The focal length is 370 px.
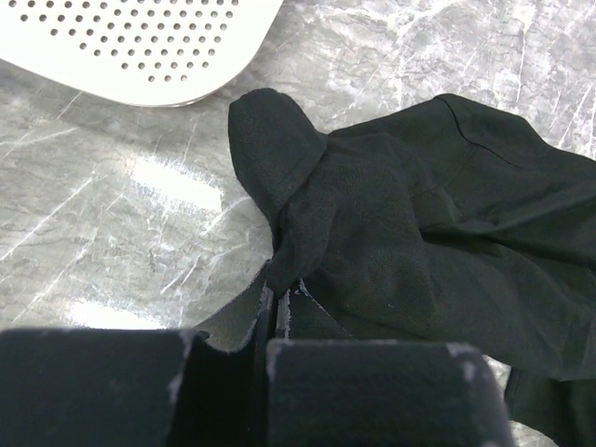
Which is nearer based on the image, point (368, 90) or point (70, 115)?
point (70, 115)

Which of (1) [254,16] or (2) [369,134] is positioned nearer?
(1) [254,16]

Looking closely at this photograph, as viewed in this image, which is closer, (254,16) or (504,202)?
(254,16)

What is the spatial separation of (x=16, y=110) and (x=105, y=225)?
0.106 meters

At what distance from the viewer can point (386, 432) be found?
0.093 feet

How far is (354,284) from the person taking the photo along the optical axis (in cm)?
26.0

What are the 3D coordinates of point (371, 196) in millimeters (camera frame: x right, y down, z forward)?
(54, -21, 266)

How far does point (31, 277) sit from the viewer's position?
26.7 centimetres

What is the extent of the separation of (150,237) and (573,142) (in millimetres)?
428

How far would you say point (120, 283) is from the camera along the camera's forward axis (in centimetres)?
28.0

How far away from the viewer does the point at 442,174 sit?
1.059 ft

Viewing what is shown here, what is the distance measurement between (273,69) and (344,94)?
66 mm

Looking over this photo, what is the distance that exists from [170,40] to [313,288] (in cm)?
22.5

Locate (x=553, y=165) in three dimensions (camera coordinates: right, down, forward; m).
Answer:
(0.242, -0.057, 0.339)

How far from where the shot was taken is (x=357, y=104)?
326 millimetres

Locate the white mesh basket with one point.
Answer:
(141, 47)

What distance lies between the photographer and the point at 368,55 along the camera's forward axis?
1.082 feet

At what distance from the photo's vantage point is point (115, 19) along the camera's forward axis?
0.913 ft
